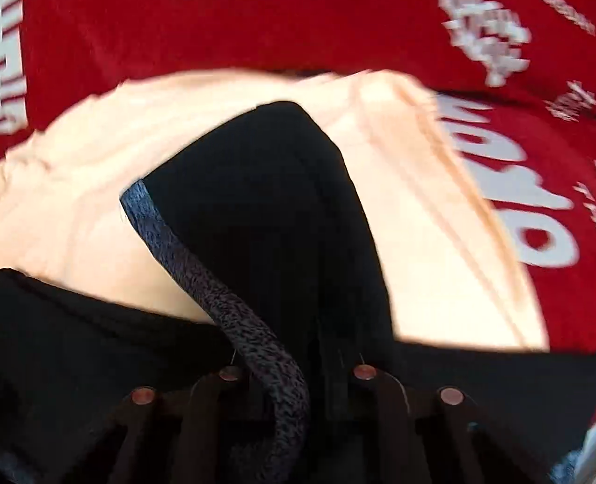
Question: Find the distance between point (x=493, y=299) and the camera.
[A] 8.3 cm
[B] 2.5 cm
[C] 15.3 cm
[D] 4.5 cm
Answer: C

Question: Is point (x=212, y=417) at a shallower depth than point (x=433, y=245)?
[A] No
[B] Yes
Answer: B

Question: Which object has the greater depth, point (x=73, y=79) or point (x=379, y=410)?
[A] point (x=73, y=79)
[B] point (x=379, y=410)
Answer: A

Question: What's the range from the camera to point (x=132, y=412)?
[A] 5.9 cm
[B] 3.1 cm
Answer: A

